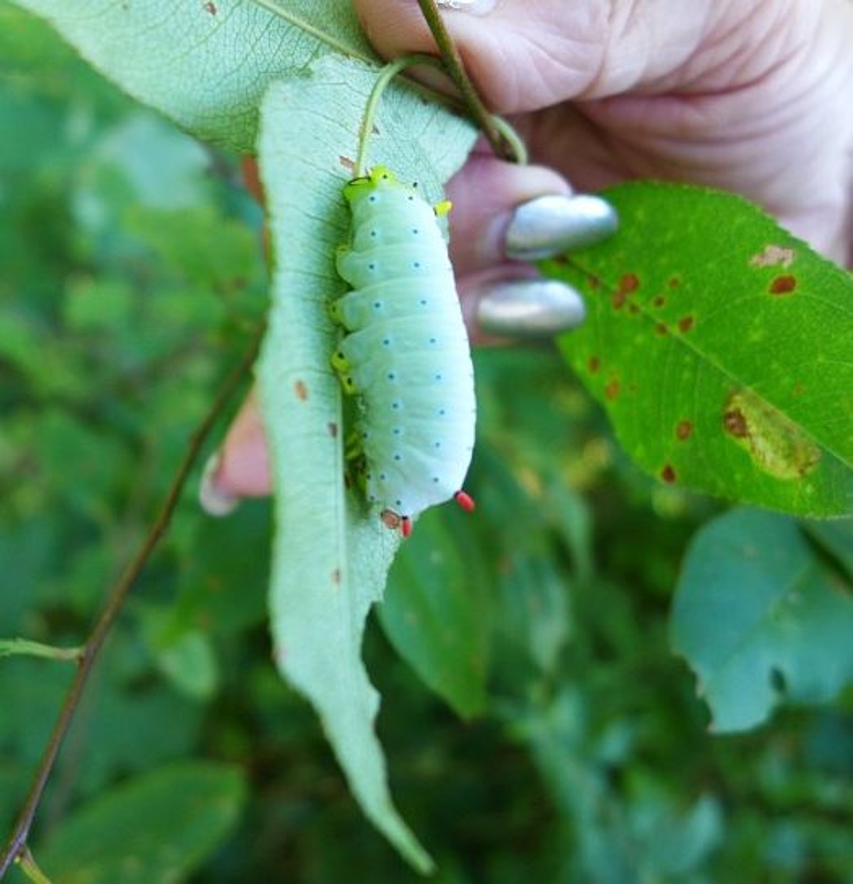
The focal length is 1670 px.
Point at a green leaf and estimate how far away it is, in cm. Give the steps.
Pixel: (311, 402)
Edge pixels: (331, 57), (415, 865)
Size in the image = √((415 - 331)² + (865 - 57)²) = 812 px
True size ≈ 11.5 cm
Depth = focal length × true size / size in the image = 1670 × 11.5 / 812 = 23.7 cm
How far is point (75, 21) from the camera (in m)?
0.256
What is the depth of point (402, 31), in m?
0.279
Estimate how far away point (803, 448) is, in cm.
28.4
